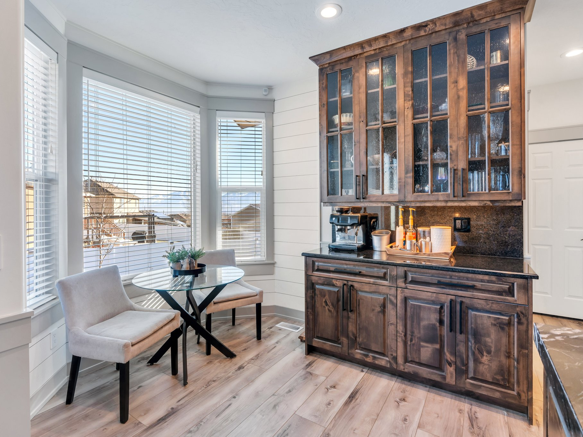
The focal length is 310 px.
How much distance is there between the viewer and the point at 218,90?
3617 millimetres

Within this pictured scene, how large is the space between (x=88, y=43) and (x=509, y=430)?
4.09 metres

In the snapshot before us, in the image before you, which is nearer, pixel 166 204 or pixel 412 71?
pixel 412 71

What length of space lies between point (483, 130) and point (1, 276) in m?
2.84

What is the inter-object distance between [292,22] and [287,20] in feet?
0.16

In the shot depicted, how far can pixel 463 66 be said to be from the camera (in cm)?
230

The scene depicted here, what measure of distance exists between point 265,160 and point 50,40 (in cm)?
221

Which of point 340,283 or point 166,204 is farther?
point 166,204

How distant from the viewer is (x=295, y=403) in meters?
2.10

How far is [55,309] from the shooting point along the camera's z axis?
7.28 ft

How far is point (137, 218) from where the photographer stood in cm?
291

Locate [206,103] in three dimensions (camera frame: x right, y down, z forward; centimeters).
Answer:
(-101, -136, 360)

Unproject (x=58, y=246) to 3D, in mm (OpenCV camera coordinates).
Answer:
(-1784, 214, 2288)

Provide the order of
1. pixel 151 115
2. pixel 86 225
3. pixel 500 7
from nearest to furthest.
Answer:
pixel 500 7, pixel 86 225, pixel 151 115

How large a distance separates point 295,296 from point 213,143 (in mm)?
2074

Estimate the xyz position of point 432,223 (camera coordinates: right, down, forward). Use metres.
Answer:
(1.24, 0.04, 2.74)

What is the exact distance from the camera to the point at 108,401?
2.08 meters

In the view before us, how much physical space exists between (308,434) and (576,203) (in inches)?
149

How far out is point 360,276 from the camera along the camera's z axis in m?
2.52

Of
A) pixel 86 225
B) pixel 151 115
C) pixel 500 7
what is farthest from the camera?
pixel 151 115

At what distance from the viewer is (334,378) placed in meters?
2.42

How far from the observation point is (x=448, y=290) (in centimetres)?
218

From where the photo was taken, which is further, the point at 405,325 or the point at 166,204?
the point at 166,204
